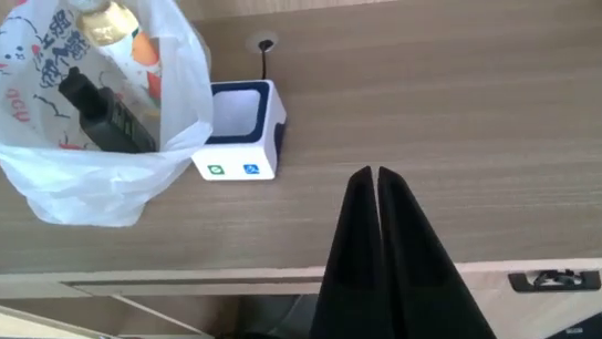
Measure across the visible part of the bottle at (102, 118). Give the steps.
Physical size ≈ 5.2 cm
Opposite edges: (86, 133), (120, 102)
Size in pixels = √((120 − 86)² + (133 − 102)²) = 46 px
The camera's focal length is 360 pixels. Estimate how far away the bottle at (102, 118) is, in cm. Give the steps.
Distance from the camera = focal length × physical size ÷ size in pixels = 360 × 5.2 ÷ 46 = 40.7 cm
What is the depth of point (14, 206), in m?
0.461
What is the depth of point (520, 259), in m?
0.363
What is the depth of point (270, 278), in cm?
41.1
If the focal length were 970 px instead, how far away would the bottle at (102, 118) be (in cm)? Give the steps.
Distance from the camera = focal length × physical size ÷ size in pixels = 970 × 5.2 ÷ 46 = 109.7 cm
